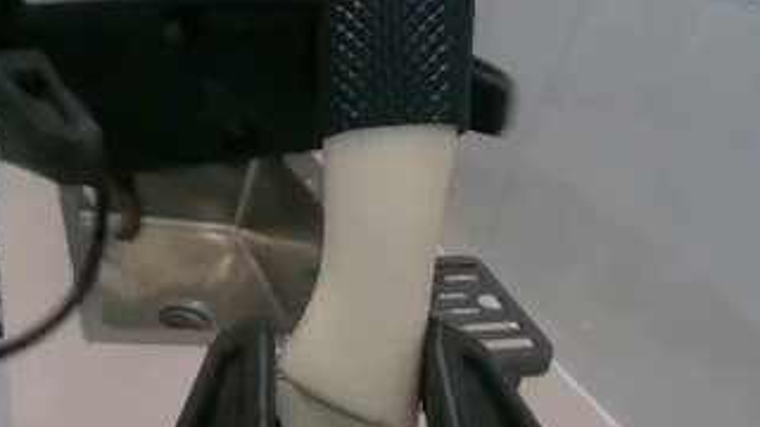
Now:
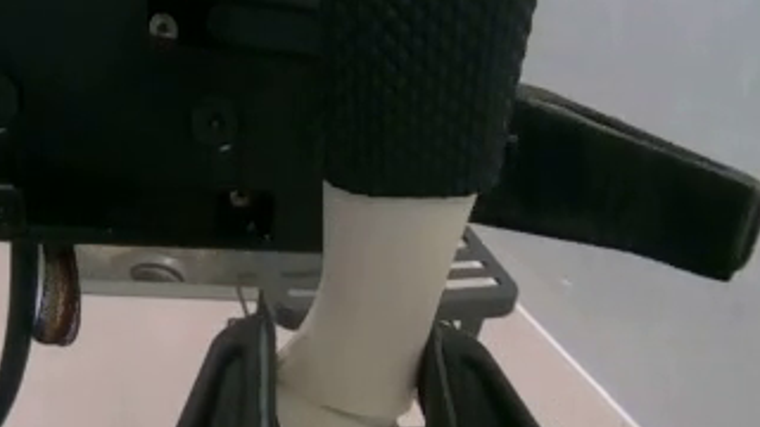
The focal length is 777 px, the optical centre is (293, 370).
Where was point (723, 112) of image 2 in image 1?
[736, 165]
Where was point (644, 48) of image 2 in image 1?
[658, 102]
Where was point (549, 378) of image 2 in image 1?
[572, 419]
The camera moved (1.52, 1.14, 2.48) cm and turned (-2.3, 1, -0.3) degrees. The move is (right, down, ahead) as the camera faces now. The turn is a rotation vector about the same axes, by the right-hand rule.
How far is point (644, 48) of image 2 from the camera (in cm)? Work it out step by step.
In image 1: (658, 102)
Lens distortion: small
Corrected for the turn = (658, 102) rotated by (2.3, -1, 0.3) degrees = (648, 71)
Disparity in y = 71 - 48 = 23 px
Pixels from centre = 71 - 370 = -299 px
Depth = (focal length * move down - pixels from centre * move ahead) / disparity = (777 * 1.14 - (-299) * 2.48) / 23 = (885.78 - (-741.52)) / 23 = 1627.3 / 23 = 70.8 cm
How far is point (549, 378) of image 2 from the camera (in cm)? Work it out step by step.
In image 1: (572, 419)
Lens distortion: small
Corrected for the turn = (572, 419) rotated by (2.3, -1, 0.3) degrees = (556, 389)
Disparity in y = 389 - 378 = 11 px
Pixels from centre = 389 - 370 = 19 px
Depth = (focal length * move down - pixels from centre * move ahead) / disparity = (777 * 1.14 - 19 * 2.48) / 11 = (885.78 - 47.12) / 11 = 838.66 / 11 = 76.2 cm
